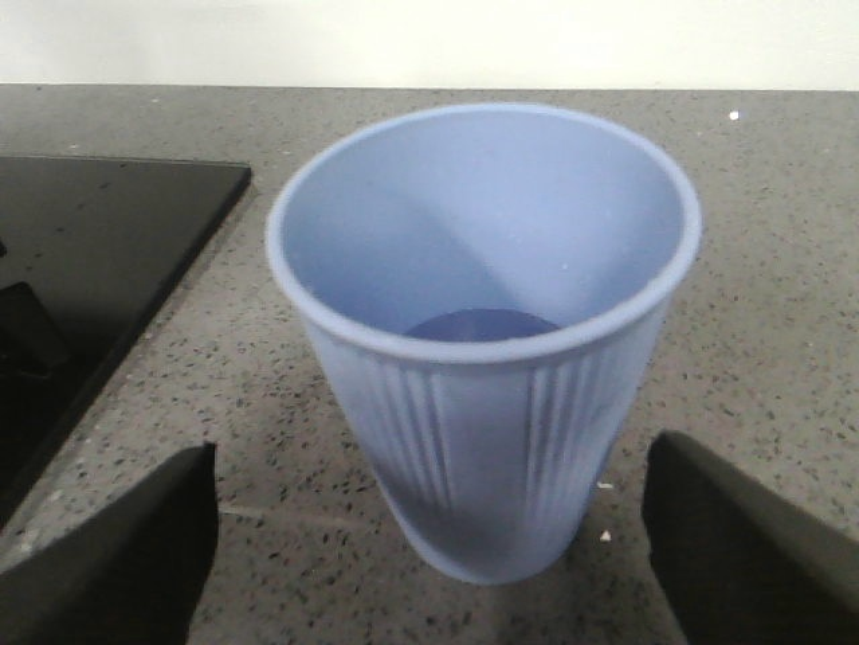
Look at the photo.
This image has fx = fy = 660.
end effector to the cup @ <478, 261> axial: 3 inches
required lateral move for the cup @ <478, 261>: Right
